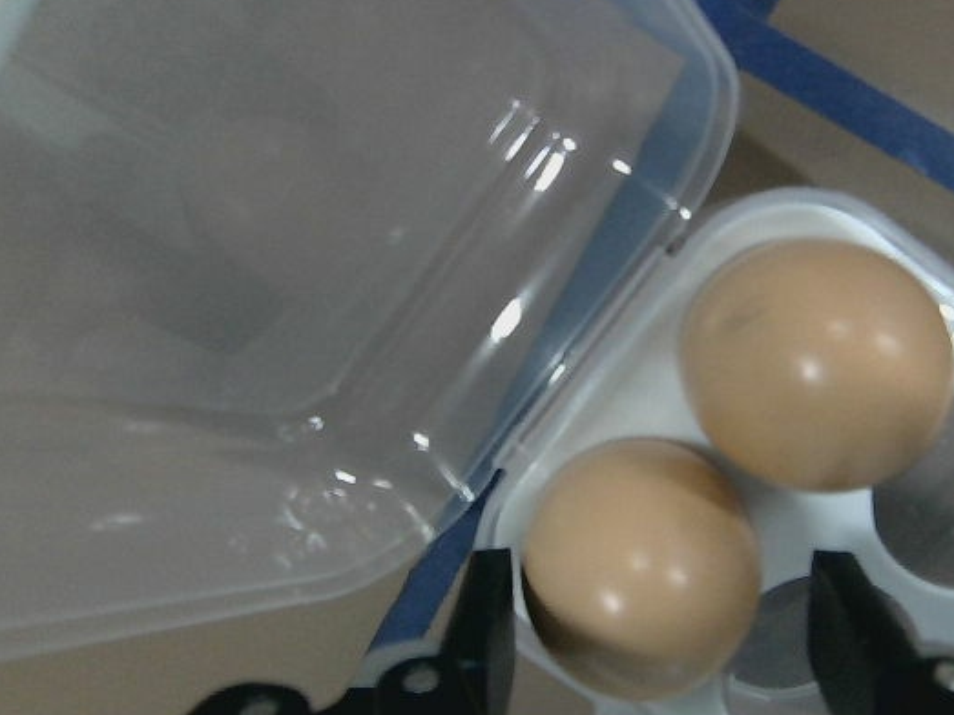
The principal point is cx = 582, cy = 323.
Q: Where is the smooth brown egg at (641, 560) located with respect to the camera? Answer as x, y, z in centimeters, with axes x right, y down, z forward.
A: 0.9, 3.7, 13.1
